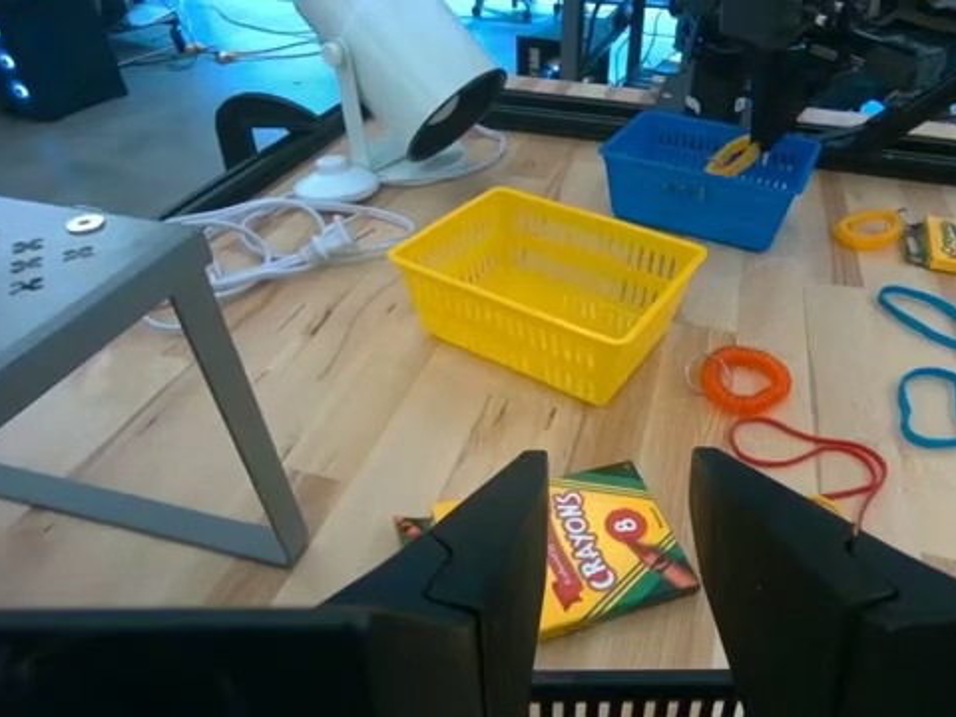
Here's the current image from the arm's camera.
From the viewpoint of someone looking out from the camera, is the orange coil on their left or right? right
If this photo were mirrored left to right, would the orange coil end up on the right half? no
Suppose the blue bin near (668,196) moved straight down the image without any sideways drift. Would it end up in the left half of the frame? no
